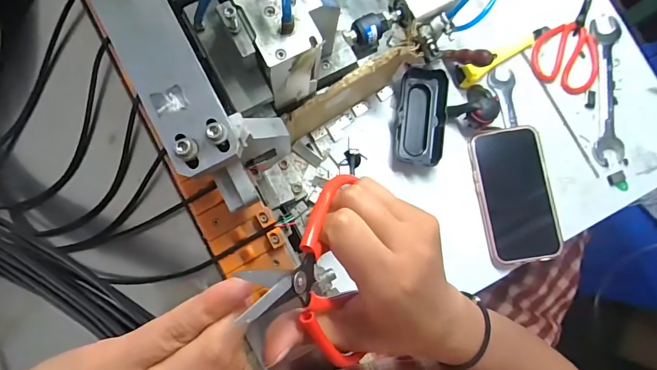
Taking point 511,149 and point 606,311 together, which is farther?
point 606,311

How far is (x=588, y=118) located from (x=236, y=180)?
44.0 cm

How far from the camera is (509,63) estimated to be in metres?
0.475

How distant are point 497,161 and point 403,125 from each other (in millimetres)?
130

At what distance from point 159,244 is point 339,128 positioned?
0.228m

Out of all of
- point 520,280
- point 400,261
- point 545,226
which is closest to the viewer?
point 400,261

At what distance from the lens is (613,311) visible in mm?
1005

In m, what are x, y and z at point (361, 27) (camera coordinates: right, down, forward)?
(0.030, -0.146, 0.363)

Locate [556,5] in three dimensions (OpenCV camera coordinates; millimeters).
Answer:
(283, -223, 490)

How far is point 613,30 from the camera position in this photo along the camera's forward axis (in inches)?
19.21

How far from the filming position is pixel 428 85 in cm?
45.7

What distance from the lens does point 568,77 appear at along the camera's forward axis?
47.8 centimetres

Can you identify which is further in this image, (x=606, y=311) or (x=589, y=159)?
(x=606, y=311)

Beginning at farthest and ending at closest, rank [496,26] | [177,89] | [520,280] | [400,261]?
[520,280]
[496,26]
[177,89]
[400,261]

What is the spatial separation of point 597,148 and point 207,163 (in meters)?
0.461

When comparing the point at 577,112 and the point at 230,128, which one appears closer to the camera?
the point at 230,128

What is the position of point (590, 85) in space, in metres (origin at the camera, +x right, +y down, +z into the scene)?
(0.319, -0.120, 0.480)

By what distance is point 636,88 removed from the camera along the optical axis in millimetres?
492

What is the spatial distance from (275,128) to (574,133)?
0.387m

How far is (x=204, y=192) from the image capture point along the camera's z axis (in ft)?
0.989

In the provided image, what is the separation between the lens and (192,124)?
228mm

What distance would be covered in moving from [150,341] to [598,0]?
1.979ft

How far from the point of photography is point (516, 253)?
1.536 feet
